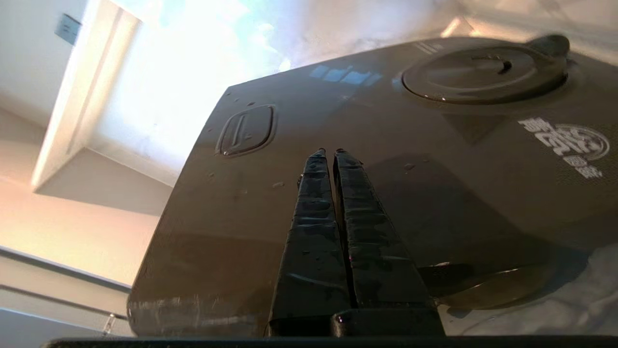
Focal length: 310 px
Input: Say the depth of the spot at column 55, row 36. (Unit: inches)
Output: ~41.5 inches
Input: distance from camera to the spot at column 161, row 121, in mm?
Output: ~1197 millimetres
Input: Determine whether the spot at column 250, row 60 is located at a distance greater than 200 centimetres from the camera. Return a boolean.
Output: false
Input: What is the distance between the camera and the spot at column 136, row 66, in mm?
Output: ~1088 millimetres
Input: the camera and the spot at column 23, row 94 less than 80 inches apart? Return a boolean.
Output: true
